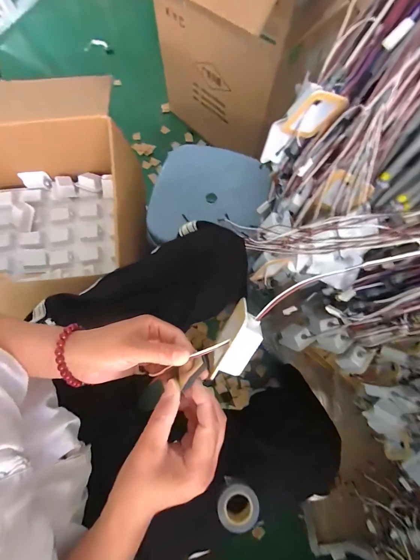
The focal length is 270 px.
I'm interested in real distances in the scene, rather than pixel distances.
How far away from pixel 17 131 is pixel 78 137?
0.132m

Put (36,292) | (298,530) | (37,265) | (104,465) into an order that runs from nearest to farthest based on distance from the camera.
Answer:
(104,465)
(36,292)
(37,265)
(298,530)

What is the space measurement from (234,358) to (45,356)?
19.6cm

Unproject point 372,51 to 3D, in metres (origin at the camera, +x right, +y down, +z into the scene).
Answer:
(0.200, -0.282, 0.331)

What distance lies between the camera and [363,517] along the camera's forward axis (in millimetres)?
681

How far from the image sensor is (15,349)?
0.893 feet

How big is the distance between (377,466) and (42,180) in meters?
1.243

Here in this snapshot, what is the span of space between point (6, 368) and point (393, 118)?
0.520 metres

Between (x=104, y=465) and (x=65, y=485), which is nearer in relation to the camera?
(x=65, y=485)

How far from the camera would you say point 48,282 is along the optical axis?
1.693 ft

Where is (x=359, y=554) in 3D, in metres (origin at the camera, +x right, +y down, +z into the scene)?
(0.395, 0.725, 0.709)

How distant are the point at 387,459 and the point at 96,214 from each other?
1035 mm

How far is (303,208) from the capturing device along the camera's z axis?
456 millimetres

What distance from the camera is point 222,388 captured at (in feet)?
3.022

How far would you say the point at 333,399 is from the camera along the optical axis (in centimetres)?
77.7

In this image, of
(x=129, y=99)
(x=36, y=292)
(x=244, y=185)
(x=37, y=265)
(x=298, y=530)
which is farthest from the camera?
(x=129, y=99)

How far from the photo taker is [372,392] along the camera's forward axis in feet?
2.287

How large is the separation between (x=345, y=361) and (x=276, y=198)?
1.235 feet

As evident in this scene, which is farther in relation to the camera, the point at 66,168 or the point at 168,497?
the point at 66,168

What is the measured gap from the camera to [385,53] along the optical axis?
0.329 meters

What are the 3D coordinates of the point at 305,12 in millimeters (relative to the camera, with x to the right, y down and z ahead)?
(236, -661, 663)

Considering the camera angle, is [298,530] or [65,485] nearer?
[65,485]

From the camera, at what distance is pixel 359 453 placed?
2.486ft
